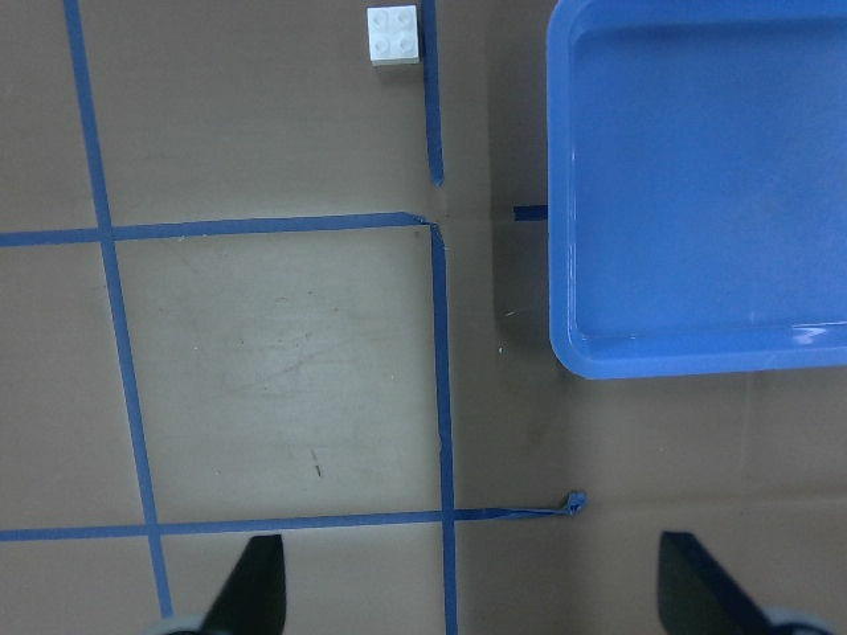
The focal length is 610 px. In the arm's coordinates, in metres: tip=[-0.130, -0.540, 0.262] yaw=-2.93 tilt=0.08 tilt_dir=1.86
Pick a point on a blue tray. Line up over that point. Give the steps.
Blue tray: pixel (698, 113)
Where the gripper would land: (442, 331)
Gap right in the picture ≈ 0.163 m
Gap up in the picture ≈ 0.143 m
Picture right, in the arm's axes = (cos(yaw), sin(yaw)) = (cos(-2.93), sin(-2.93)) = (-0.978, -0.210)
Picture up, in the arm's axes = (-sin(yaw), cos(yaw)) = (0.210, -0.978)
Move = gap right · picture right + gap up · picture up = 0.163 · (-0.978, -0.210) + 0.143 · (0.210, -0.978) = (-0.129, -0.174) m
New position = tip + move = (-0.130, -0.540) + (-0.129, -0.174) = (-0.259, -0.714) m
Length of the move = √((-0.129)² + (-0.174)²) = 0.217 m
Already lined up (within 0.02 m)? 0.217 ≥ 0.02, so no
